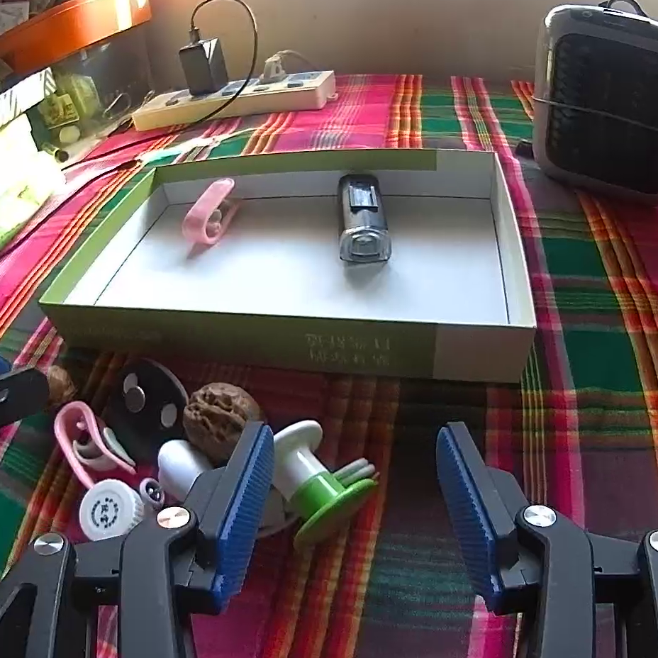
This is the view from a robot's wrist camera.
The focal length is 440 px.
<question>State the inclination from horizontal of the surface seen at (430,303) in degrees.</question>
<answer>2 deg.</answer>
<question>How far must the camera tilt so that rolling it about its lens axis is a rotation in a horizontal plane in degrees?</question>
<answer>43 deg.</answer>
